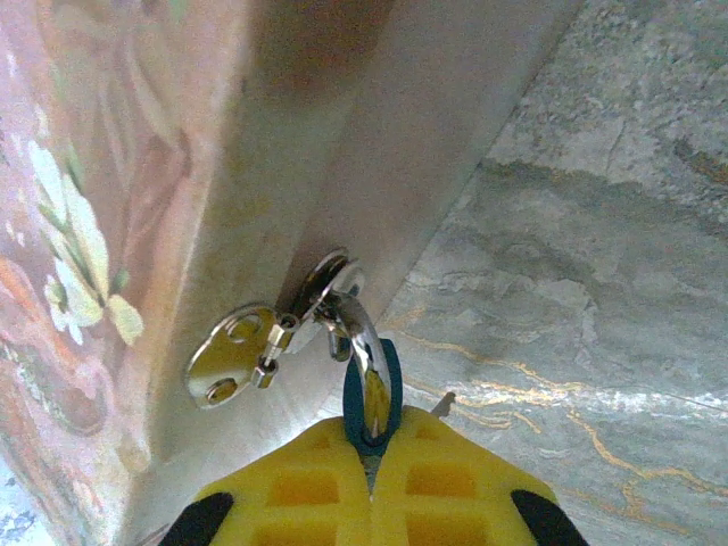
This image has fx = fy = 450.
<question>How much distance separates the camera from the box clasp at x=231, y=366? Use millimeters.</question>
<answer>About 68 mm</answer>
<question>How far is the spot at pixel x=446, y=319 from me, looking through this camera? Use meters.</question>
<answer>About 0.132 m</answer>
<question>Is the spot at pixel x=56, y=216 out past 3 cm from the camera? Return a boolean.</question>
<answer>True</answer>
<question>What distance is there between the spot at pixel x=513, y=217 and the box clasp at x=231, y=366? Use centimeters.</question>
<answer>About 7.7 cm</answer>
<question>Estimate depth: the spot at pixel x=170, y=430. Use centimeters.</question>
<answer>About 6.9 cm</answer>
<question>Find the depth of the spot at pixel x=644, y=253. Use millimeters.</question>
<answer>About 97 mm</answer>
